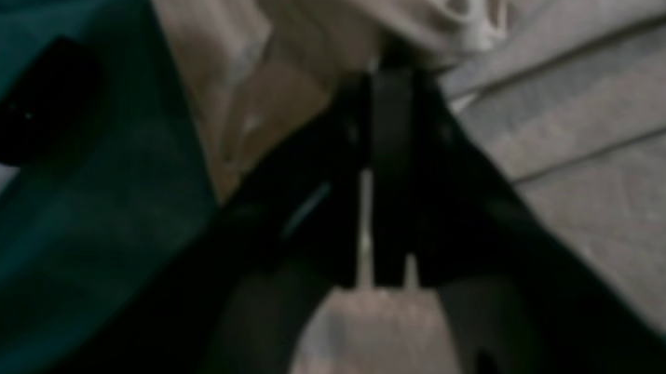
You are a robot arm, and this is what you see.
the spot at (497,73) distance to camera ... 15.5 centimeters
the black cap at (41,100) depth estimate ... 16.1 centimeters
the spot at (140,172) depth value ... 17.1 centimeters
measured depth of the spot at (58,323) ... 17.9 centimeters
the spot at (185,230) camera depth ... 17.3 centimeters
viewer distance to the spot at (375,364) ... 17.4 centimeters
